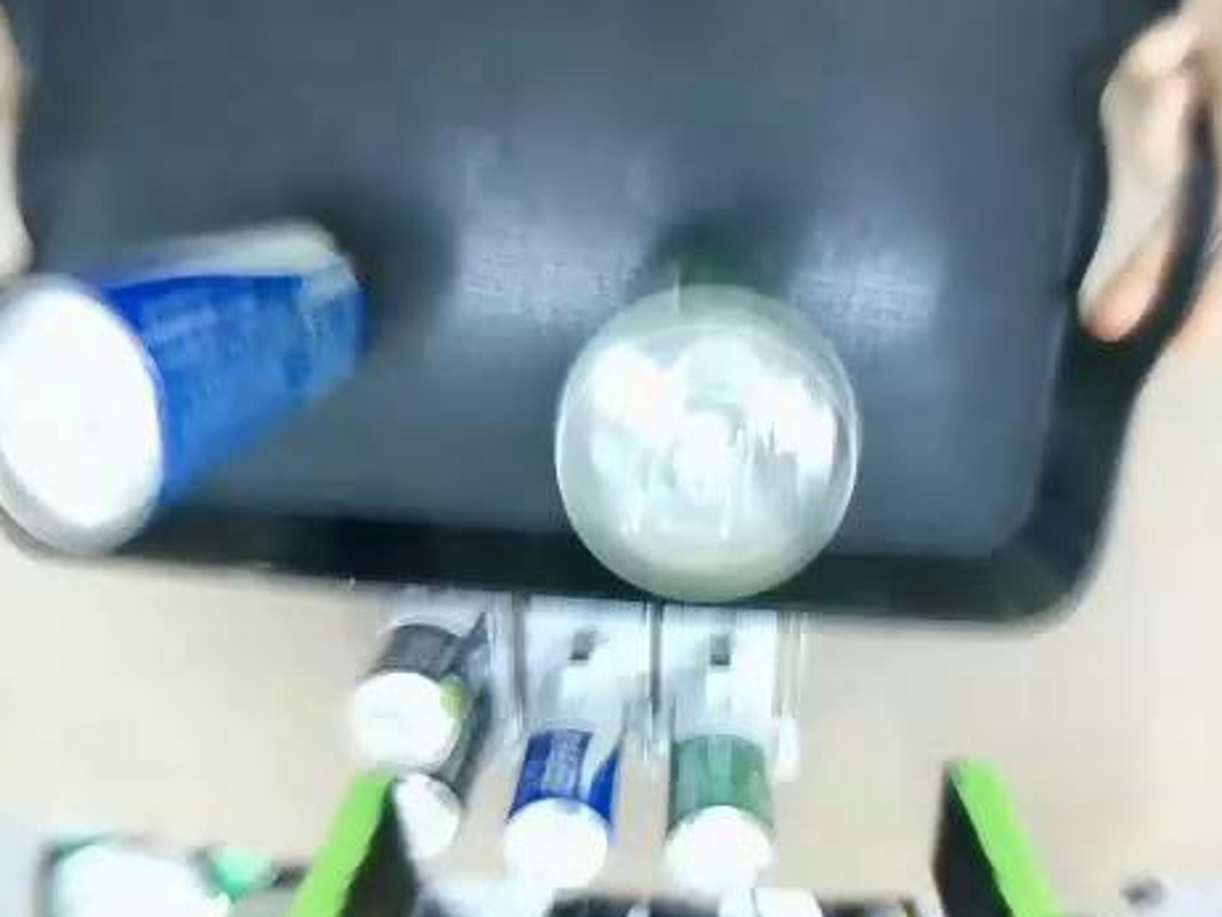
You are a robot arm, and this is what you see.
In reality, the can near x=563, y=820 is 4.4 cm wide.
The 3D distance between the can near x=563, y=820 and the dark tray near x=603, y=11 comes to 33.6 cm.
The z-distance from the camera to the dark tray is 32.3 cm.
